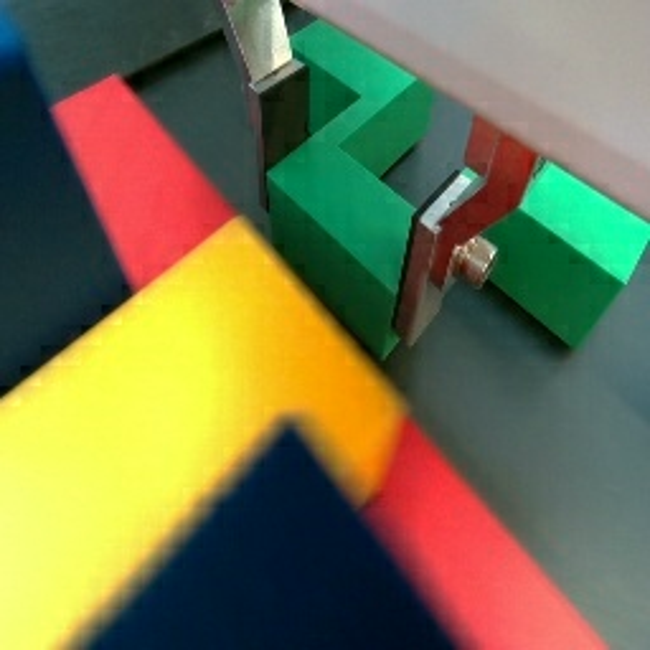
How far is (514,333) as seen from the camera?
6.15 inches

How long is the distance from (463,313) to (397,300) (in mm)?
44

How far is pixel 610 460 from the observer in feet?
0.438

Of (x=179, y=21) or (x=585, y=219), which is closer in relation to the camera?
(x=585, y=219)

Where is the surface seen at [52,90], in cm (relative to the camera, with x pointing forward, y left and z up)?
(20.3, 13.7, 9.2)

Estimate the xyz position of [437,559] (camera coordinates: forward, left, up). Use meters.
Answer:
(0.068, -0.021, -0.030)

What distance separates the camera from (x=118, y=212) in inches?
4.14

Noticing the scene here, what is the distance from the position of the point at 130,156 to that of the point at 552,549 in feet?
0.507

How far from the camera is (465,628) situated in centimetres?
6.4

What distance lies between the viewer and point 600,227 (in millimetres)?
150

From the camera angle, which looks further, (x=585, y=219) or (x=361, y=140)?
(x=361, y=140)

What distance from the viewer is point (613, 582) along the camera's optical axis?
0.383ft

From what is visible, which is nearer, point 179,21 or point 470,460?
point 470,460

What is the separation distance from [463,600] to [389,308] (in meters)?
0.079

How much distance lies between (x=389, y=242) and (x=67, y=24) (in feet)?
0.633

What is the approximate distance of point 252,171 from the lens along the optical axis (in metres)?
0.197

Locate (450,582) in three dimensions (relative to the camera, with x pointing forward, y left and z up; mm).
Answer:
(67, -23, -32)

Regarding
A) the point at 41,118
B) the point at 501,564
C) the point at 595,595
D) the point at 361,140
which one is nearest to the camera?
the point at 41,118

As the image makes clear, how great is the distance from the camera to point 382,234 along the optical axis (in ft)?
0.469

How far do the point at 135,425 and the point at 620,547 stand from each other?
0.143m

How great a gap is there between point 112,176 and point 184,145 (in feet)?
0.334

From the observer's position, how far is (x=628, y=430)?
0.139 m

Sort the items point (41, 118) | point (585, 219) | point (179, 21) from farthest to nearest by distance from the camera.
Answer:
point (179, 21) > point (585, 219) > point (41, 118)
